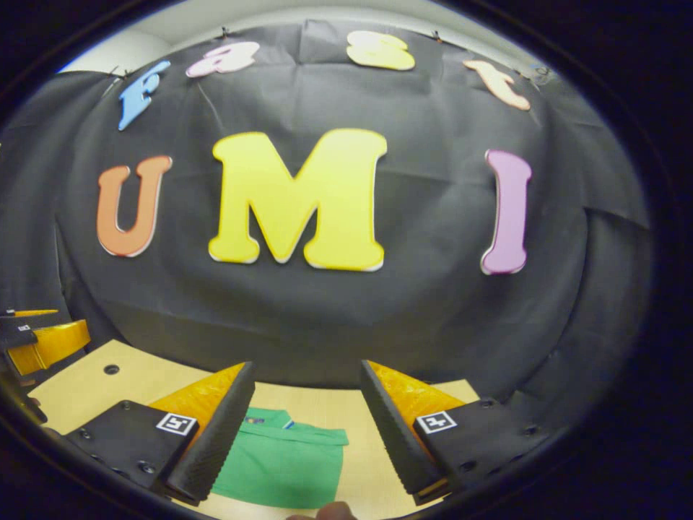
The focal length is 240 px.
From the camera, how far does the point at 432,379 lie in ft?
1.66

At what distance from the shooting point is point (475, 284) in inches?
17.45

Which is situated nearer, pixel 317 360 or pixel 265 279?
pixel 265 279

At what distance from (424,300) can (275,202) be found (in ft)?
1.20

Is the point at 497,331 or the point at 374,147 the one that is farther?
the point at 497,331

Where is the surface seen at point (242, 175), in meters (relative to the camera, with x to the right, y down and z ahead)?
(-0.197, -0.194, 0.397)

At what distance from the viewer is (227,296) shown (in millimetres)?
430

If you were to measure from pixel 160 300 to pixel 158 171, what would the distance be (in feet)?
1.21

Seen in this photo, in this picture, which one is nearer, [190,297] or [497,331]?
[190,297]

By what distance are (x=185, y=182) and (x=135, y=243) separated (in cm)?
22.7

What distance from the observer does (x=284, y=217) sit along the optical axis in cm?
41.3

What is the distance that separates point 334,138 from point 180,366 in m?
0.75

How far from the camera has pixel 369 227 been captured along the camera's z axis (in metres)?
0.42

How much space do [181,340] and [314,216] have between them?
0.48 m

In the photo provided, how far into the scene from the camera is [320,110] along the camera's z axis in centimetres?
38.8

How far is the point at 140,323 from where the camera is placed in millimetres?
426

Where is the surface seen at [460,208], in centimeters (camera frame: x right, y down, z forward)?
(23.7, -11.7, 42.0)

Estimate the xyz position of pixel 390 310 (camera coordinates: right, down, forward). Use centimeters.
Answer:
(9.1, 11.2, 44.8)

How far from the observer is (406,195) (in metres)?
0.42

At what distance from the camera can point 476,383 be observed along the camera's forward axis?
50.2cm

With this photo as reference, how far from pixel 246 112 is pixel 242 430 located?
76.7 cm
